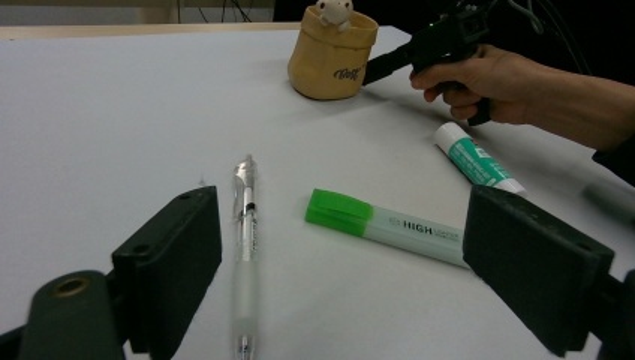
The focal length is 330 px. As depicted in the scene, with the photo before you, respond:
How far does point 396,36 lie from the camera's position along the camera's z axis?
60.4cm

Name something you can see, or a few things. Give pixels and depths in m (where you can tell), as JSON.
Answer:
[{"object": "green highlighter", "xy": [397, 227], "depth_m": 0.206}, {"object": "clear pen", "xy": [246, 225]}]

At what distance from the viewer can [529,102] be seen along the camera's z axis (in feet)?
0.944

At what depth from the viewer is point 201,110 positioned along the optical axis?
11.30 inches

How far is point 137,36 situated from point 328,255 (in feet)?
1.179

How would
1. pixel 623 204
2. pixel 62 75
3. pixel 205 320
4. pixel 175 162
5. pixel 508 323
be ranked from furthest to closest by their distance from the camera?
pixel 623 204
pixel 62 75
pixel 175 162
pixel 508 323
pixel 205 320

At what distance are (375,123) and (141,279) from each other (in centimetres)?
29.7

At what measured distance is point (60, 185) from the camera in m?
0.193

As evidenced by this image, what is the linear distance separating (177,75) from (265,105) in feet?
0.319

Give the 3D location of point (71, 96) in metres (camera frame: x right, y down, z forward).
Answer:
(-0.201, -0.068, 0.263)

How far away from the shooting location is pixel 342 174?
0.257 metres

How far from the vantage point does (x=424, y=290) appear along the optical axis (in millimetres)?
190

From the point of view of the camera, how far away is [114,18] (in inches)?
62.19

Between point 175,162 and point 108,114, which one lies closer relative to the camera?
point 175,162

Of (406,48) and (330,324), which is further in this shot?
(406,48)

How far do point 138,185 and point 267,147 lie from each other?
99mm

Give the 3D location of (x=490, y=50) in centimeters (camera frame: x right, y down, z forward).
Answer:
(16.9, -12.4, 31.1)

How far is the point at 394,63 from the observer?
0.337m
